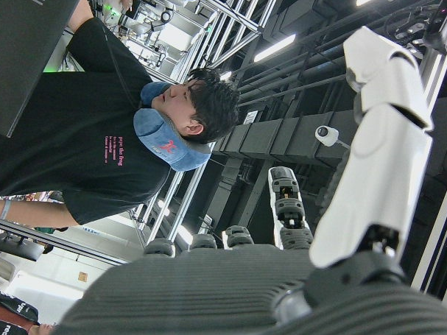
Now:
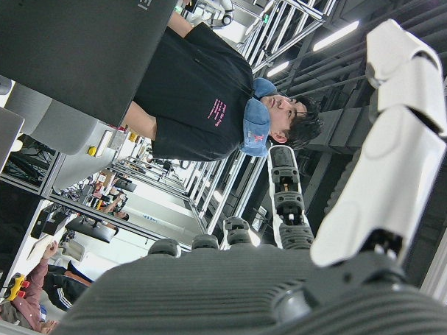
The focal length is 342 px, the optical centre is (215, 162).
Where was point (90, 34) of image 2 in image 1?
out of view
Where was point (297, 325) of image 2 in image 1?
on the gripper
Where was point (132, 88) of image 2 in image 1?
[24, 93]
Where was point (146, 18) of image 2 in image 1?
[42, 12]
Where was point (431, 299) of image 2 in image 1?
on the gripper
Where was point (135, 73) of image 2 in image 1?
[29, 75]
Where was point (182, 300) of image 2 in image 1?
on the gripper
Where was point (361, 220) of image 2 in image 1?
on the gripper
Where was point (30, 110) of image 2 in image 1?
out of view
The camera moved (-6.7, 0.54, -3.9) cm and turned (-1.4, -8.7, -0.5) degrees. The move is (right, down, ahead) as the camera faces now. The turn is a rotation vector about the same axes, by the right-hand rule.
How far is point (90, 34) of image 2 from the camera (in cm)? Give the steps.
In image 1: out of view, so can't triangulate
Depth by eye ≈ 60.5 cm
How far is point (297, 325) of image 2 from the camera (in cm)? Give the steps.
In image 1: it moves with the camera, so can't triangulate
Depth by eye ≈ 6.4 cm
